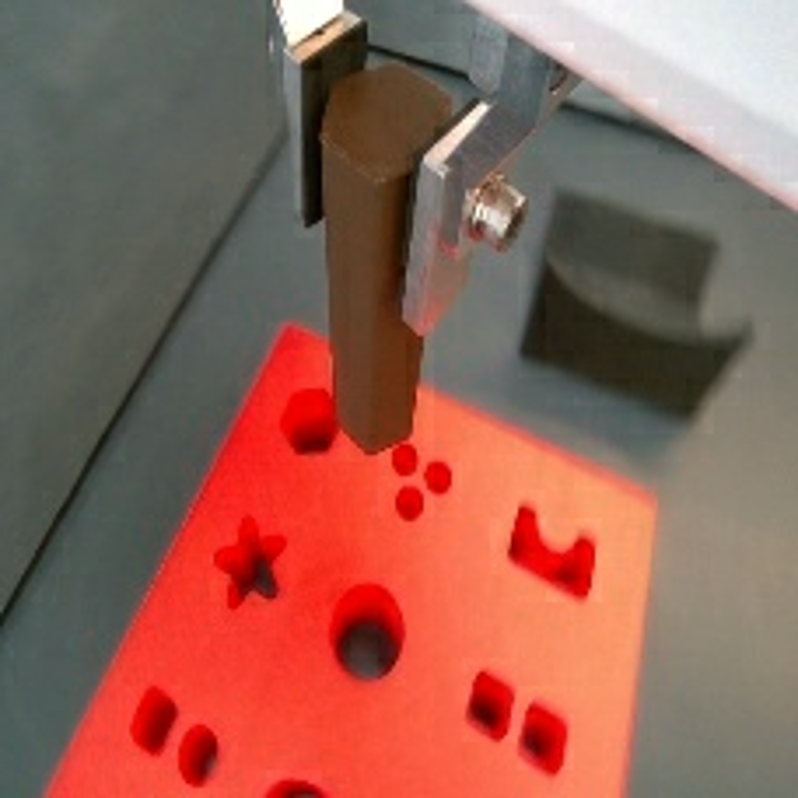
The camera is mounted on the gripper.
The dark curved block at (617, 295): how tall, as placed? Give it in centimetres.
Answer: 6.5
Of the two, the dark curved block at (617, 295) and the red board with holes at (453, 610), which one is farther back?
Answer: dark curved block
